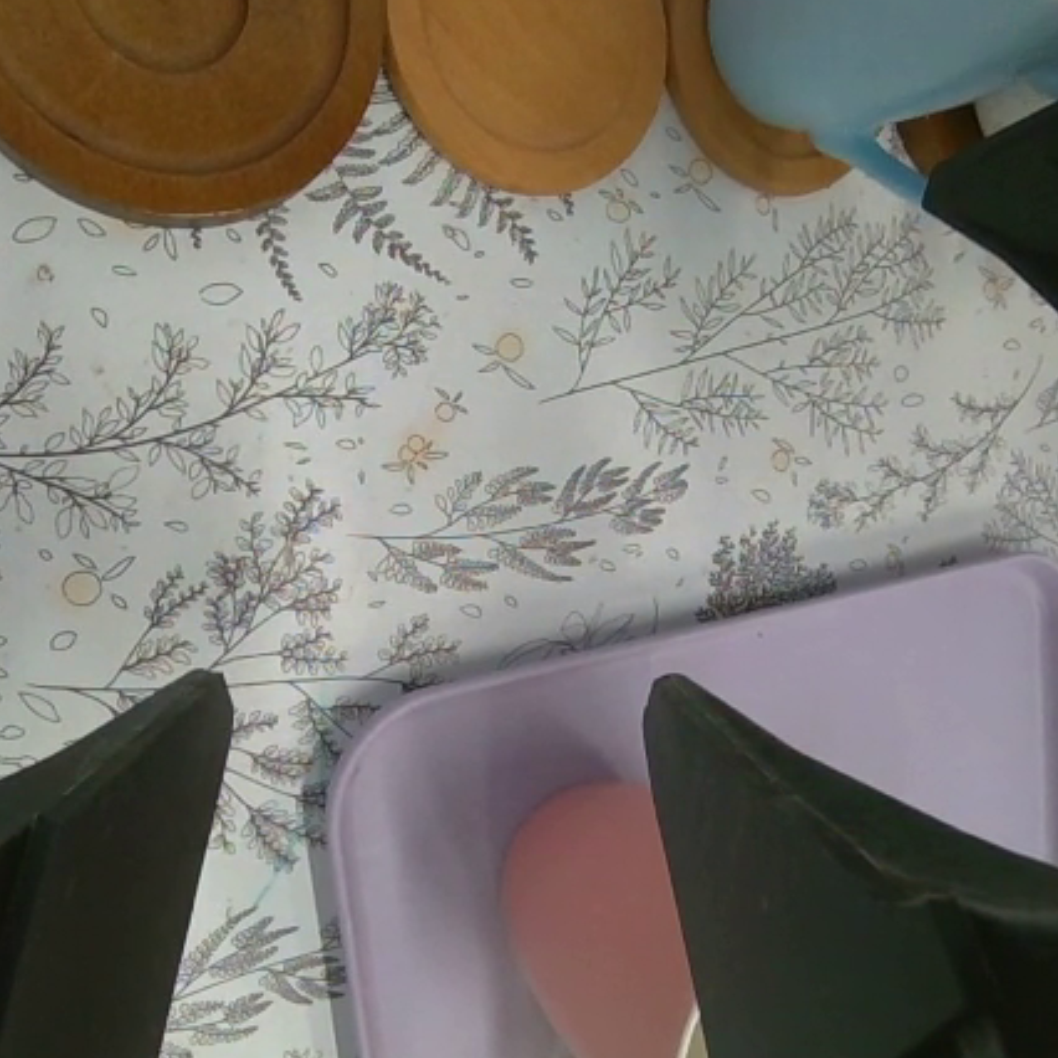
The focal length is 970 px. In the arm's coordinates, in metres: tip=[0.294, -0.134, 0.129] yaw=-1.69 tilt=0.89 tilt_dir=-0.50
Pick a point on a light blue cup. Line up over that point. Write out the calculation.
Light blue cup: at (835, 48)
Going straight down, the gripper lands at: (254, 611)
Gap right in the picture ≈ 0.137 m
Gap up in the picture ≈ 0.147 m
Picture right, in the arm's axes = (cos(yaw), sin(yaw)) = (cos(-1.69), sin(-1.69)) = (-0.119, -0.993)
Picture up, in the arm's axes = (-sin(yaw), cos(yaw)) = (0.993, -0.119)
Move = gap right · picture right + gap up · picture up = 0.137 · (-0.119, -0.993) + 0.147 · (0.993, -0.119) = (0.130, -0.154) m
Target = tip + move = (0.294, -0.134) + (0.130, -0.154) = (0.424, -0.288) m
Length of the move = √(0.130² + (-0.154)²) = 0.202 m
Lined up before moving (within 0.02 m)? 0.202 ≥ 0.02, so no
